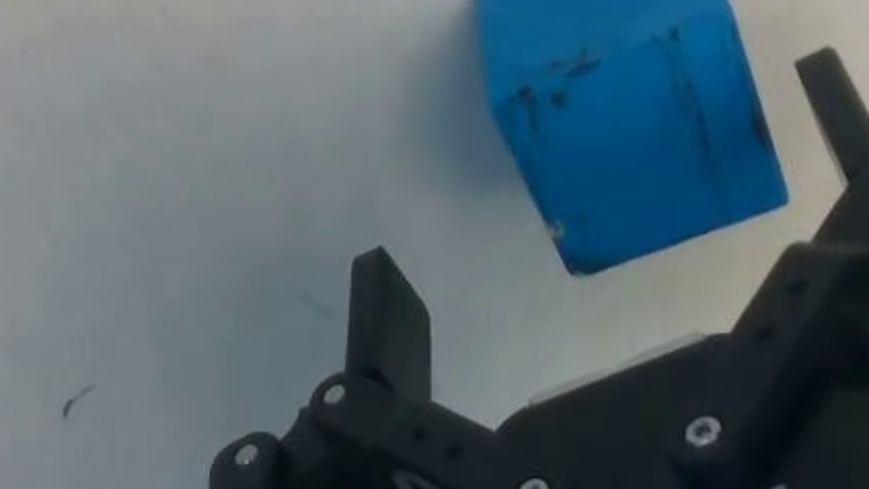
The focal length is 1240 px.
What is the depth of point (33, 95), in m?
0.30
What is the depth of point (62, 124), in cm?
30.1
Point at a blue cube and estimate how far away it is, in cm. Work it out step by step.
Pixel: (623, 101)
Edge pixels: (507, 138), (742, 47)
Apparent size = sqrt((742 - 507)^2 + (138 - 47)^2) = 252 px
True size: about 4.8 cm
Distance from the camera = focal length * true size / apparent size = 1240 * 4.8 / 252 = 23.6 cm
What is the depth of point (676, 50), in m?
0.24
